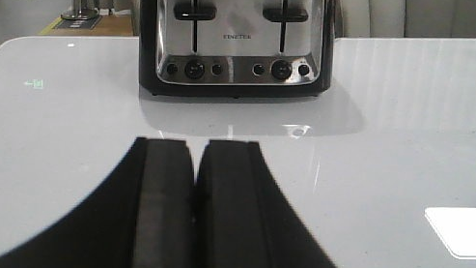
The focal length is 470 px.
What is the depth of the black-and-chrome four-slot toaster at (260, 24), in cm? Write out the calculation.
Physical span ≈ 25.0 cm
Opposite edges: (141, 22), (333, 26)
Span in pixels = √((333 - 141)² + (26 - 22)²) = 192 px
Depth = focal length × physical span / span in pixels = 470 × 25.0 / 192 = 61.2 cm
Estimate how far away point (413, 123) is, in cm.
59.1
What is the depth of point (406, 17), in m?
1.392
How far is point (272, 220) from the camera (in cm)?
8.6
